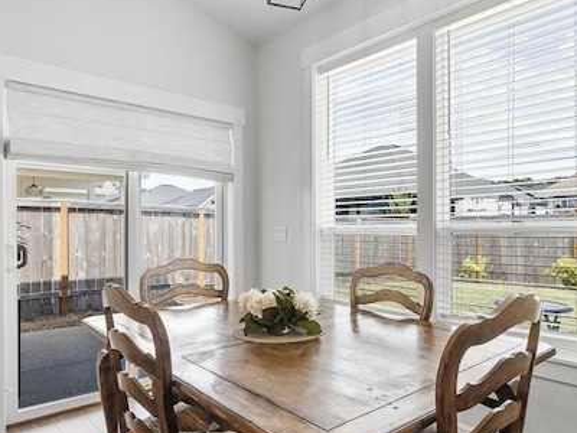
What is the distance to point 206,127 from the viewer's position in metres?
3.68

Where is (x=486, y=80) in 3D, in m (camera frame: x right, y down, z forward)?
(1.03, -0.70, 2.30)

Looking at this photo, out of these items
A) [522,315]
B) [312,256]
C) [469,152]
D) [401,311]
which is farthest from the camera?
[312,256]

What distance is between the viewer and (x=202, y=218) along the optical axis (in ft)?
12.4

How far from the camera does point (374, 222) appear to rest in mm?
2946

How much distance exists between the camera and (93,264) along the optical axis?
10.9 feet

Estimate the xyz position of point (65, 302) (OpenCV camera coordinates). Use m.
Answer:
(-1.48, 0.59, 3.23)

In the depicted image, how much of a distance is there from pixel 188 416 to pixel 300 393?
82cm

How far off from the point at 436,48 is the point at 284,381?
6.85 feet

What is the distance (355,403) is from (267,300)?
0.69m

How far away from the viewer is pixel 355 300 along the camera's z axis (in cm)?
229

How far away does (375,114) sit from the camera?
9.71ft

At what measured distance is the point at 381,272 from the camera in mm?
2191

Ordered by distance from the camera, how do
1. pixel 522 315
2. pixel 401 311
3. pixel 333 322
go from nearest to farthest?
pixel 522 315, pixel 333 322, pixel 401 311

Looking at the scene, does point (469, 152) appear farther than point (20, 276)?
No

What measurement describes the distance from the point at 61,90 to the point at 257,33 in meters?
1.53

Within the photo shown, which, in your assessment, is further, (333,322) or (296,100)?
(296,100)

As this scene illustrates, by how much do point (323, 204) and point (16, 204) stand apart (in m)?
1.94

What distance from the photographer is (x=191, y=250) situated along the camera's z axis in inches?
146

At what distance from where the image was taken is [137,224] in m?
3.44

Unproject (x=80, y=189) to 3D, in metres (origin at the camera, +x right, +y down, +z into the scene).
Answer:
(-1.39, -0.17, 3.29)

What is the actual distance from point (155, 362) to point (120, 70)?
2551mm

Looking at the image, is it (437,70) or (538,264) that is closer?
(538,264)
